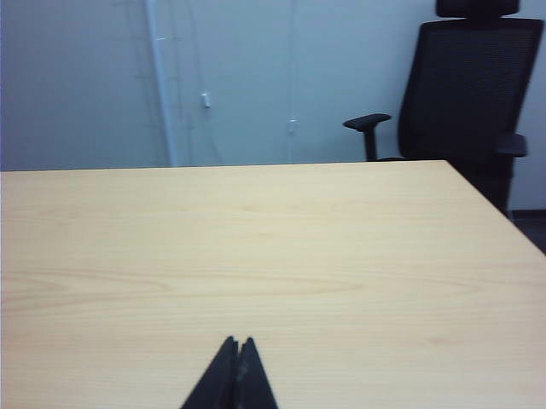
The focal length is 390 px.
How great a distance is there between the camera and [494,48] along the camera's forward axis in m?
1.378

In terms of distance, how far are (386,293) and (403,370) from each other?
0.296ft

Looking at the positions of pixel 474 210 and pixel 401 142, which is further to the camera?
pixel 401 142

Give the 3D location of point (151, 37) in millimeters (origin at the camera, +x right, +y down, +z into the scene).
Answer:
(-565, -744, 1744)

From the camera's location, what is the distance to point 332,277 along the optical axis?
399 millimetres

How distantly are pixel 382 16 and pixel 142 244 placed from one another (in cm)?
159.4

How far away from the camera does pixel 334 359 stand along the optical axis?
0.995ft

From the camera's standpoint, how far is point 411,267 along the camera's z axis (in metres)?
0.409

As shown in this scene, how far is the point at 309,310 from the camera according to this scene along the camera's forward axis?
1.166 ft

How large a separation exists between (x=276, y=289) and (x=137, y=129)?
175.6 cm

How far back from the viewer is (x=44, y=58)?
70.74 inches

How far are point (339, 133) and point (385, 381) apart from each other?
1.692 meters

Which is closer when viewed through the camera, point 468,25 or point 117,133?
point 468,25

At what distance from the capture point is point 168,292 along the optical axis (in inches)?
15.30

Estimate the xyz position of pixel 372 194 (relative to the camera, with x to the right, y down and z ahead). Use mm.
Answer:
(142, -13, 584)

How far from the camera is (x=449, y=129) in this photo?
1.528 m

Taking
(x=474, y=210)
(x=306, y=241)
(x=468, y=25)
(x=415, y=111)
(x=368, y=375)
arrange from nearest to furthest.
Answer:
(x=368, y=375) → (x=306, y=241) → (x=474, y=210) → (x=468, y=25) → (x=415, y=111)

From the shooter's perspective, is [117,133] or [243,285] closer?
[243,285]

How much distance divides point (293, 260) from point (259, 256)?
1.52 inches

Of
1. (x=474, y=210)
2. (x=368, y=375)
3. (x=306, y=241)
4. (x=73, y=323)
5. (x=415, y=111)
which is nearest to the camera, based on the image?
(x=368, y=375)

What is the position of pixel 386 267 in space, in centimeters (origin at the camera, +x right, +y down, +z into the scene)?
(11.6, 6.8, 41.2)

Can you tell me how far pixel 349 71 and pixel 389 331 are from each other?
64.16 inches

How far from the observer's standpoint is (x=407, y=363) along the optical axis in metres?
0.297
